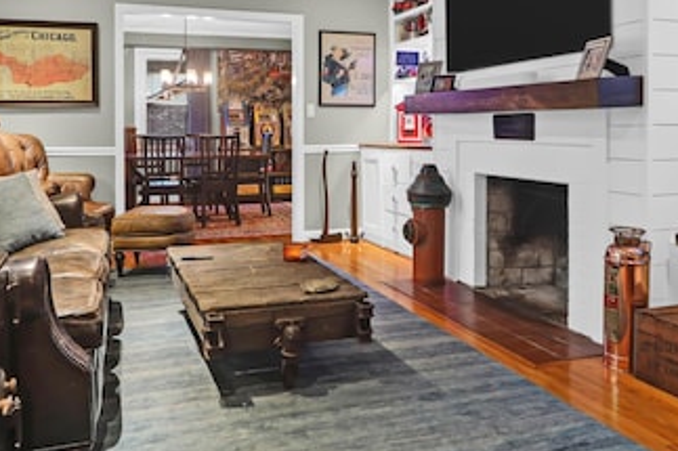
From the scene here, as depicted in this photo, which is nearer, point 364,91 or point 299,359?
point 299,359

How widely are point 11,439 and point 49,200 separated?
225cm

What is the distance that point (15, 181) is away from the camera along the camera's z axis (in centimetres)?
341

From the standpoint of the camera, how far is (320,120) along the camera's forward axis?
614cm

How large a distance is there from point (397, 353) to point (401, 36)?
12.8 feet

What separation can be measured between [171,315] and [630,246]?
246cm

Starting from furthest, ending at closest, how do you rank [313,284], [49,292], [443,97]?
[443,97]
[313,284]
[49,292]

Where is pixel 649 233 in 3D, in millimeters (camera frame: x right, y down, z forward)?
(1445, 23, 3041)

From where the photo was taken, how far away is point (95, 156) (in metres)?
5.44

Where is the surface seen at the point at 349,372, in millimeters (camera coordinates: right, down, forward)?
(41, 634, 2920)

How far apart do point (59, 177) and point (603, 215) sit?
372 centimetres

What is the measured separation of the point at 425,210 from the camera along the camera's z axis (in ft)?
14.5

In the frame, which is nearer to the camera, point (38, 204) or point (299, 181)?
point (38, 204)

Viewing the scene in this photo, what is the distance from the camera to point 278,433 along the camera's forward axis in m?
2.36

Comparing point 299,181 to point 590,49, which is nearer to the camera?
point 590,49

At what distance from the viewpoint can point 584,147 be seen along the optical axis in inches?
131

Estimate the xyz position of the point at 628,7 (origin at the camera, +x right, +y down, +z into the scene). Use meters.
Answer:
(1.39, -1.06, 2.99)

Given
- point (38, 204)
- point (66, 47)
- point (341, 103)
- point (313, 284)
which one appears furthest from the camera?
point (341, 103)

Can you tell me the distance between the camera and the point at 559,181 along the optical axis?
352cm

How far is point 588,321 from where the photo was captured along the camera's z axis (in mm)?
3422

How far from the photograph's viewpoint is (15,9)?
16.5 ft

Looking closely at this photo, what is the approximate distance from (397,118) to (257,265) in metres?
3.45

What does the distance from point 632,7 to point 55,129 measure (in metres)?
4.51
